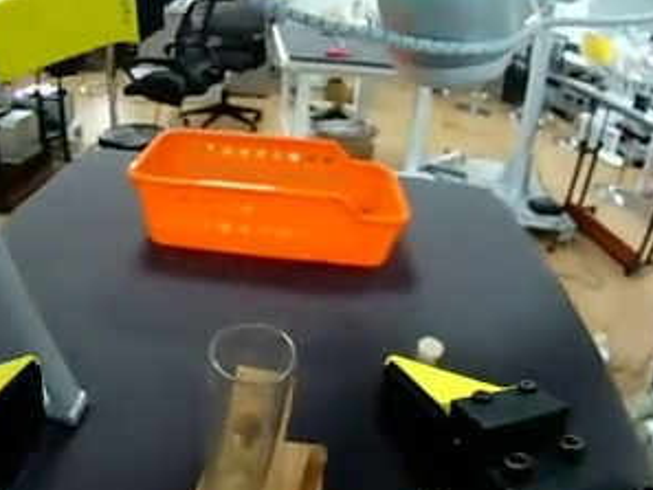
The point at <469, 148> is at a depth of 3.353m.
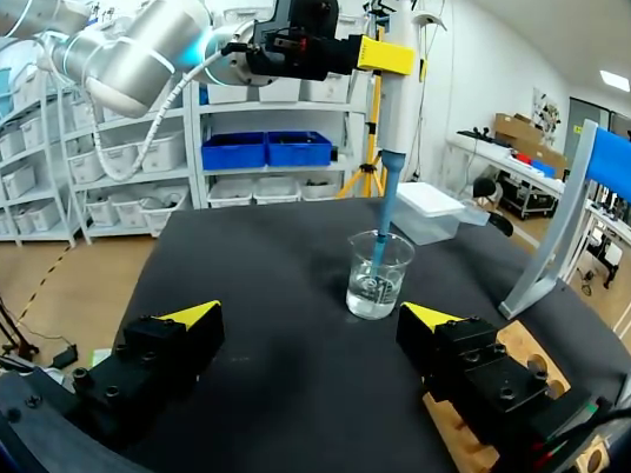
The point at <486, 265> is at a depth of 0.345m.
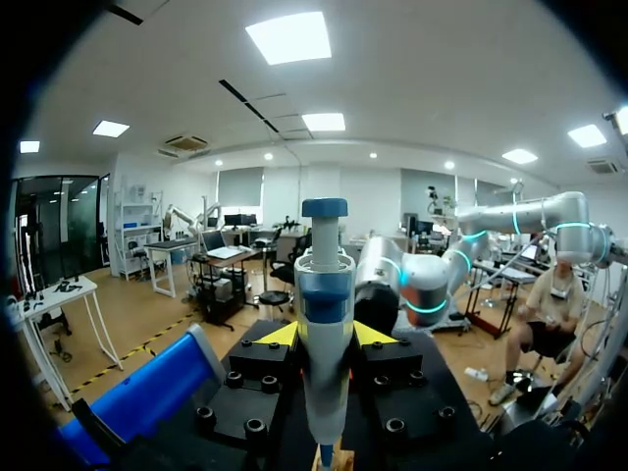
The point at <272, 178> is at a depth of 5.440m.
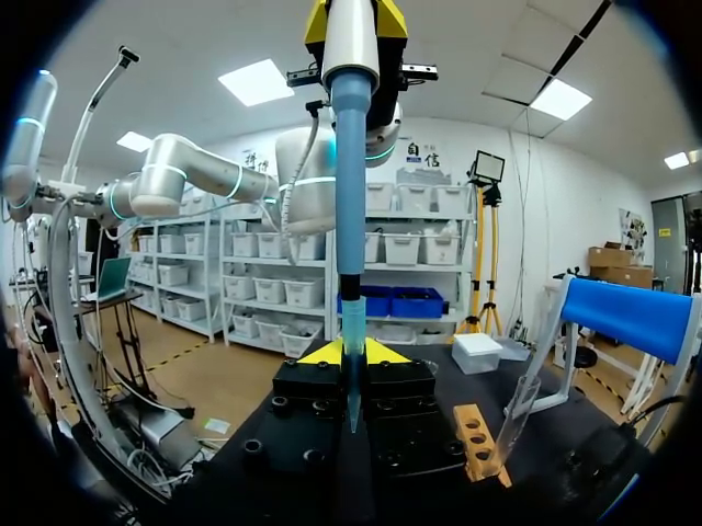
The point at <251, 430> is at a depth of 0.273m.
